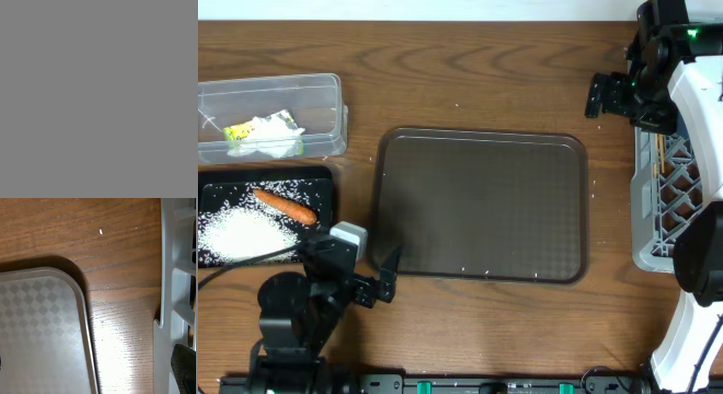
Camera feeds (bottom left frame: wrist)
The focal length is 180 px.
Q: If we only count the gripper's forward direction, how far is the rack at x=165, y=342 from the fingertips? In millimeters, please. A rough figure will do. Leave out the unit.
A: 84
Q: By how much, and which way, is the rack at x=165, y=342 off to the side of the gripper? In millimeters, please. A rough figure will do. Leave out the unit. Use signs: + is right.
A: 92
